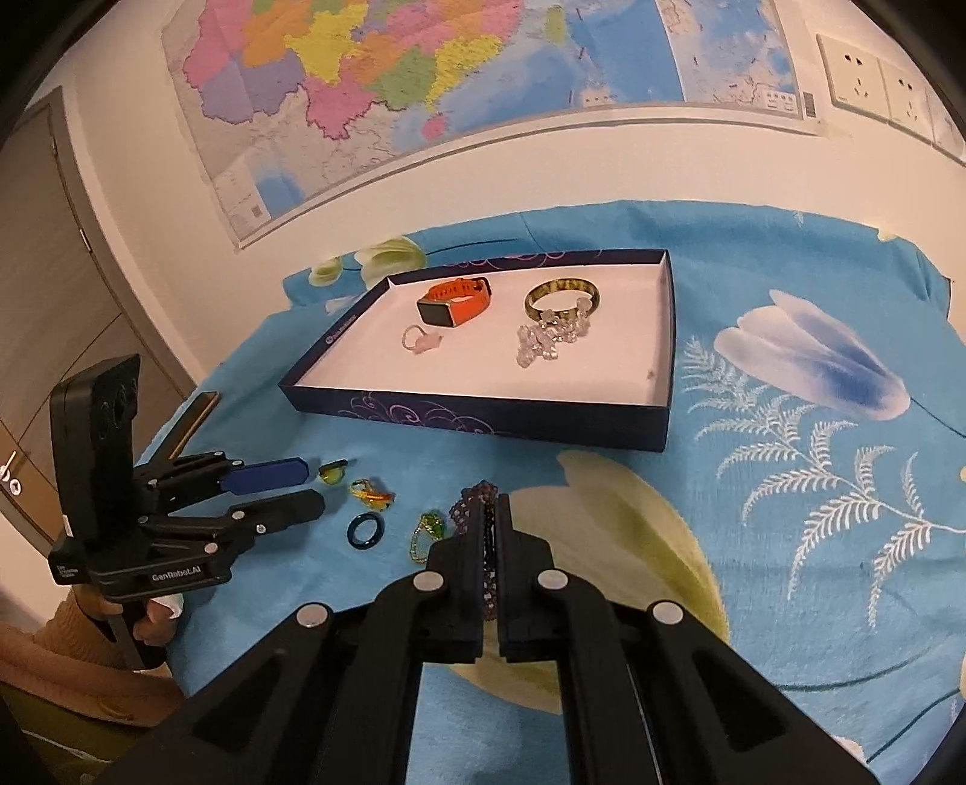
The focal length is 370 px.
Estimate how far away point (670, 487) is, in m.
0.156
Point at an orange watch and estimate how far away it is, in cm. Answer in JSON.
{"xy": [451, 304], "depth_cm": 29.9}
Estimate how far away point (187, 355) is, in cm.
104.0
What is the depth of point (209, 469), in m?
0.188
